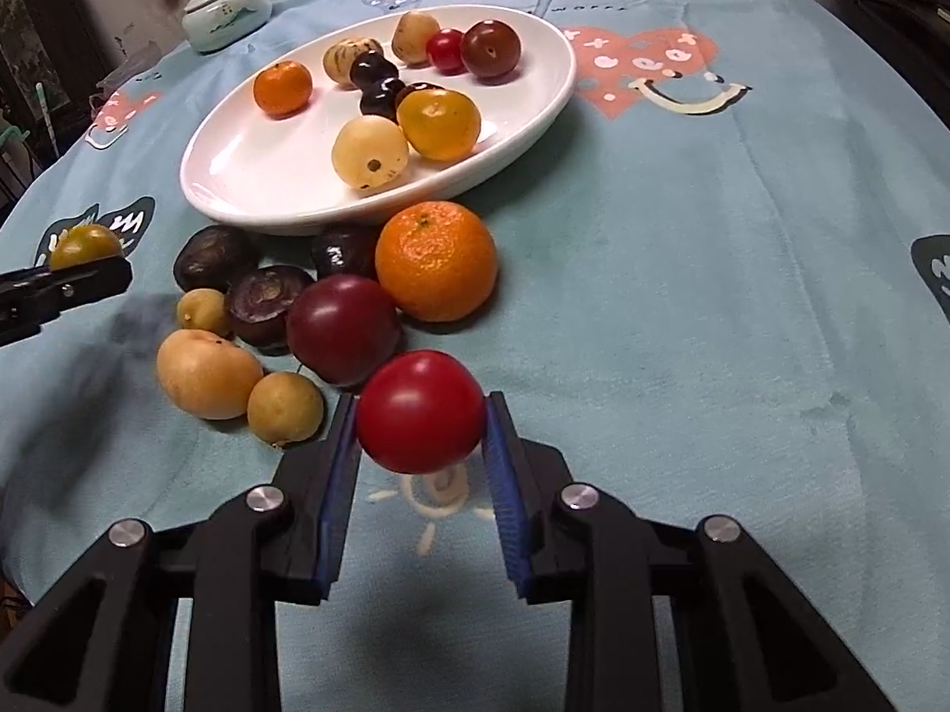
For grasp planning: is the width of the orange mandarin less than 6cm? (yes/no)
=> Yes
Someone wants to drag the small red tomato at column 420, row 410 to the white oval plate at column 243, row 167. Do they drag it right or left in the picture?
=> Left
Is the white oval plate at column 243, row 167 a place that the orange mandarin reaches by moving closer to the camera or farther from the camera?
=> Farther
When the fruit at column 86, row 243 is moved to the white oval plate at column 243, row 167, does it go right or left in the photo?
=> Right
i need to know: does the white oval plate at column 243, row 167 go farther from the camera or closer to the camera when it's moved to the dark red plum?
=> Closer
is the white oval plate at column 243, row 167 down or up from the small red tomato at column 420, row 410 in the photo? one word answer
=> Up
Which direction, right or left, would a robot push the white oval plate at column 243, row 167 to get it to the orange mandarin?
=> Right
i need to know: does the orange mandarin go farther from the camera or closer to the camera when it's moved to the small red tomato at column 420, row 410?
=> Closer
